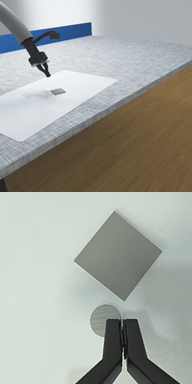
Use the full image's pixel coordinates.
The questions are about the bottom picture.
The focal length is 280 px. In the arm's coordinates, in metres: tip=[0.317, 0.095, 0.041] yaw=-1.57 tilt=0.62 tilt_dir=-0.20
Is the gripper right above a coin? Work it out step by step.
Coin: at (101, 318)
Where the gripper would land if it went straight down: (105, 311)
Gap right in the image ≈ -0.003 m
Gap up in the image ≈ -0.004 m
Image right, in the arm's axes = (cos(yaw), sin(yaw)) = (cos(-1.57), sin(-1.57)) = (0.001, -1.000)
Image up, in the arm's axes = (-sin(yaw), cos(yaw)) = (1.000, 0.001)
Move = gap right × image right + gap up × image up = -0.003 × (0.001, -1.000) + (-0.004) × (1.000, 0.001) = (-0.004, 0.003) m
Goal = tip + move = (0.317, 0.095) + (-0.004, 0.003) = (0.313, 0.098) m
Length of the move = √((-0.004)² + 0.003²) = 0.005 m
Lined up (within 0.02 m)? 0.005 < 0.02, so yes
